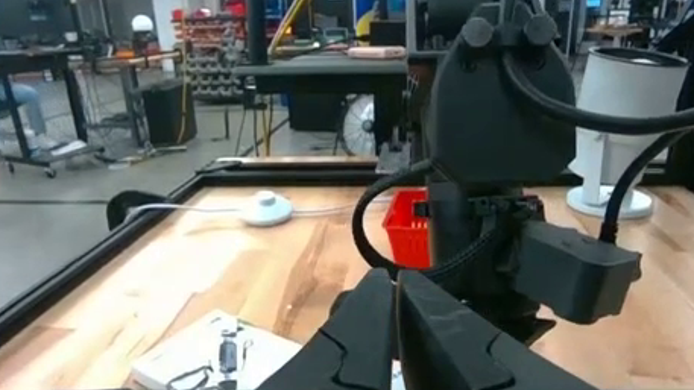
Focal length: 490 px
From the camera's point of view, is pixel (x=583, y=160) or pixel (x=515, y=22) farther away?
Pixel (x=583, y=160)
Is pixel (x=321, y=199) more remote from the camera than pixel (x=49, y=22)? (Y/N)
N
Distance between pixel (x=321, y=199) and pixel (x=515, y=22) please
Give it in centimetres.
54 cm
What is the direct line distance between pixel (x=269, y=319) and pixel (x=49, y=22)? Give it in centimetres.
339 cm
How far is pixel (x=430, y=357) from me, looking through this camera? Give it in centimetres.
8 cm
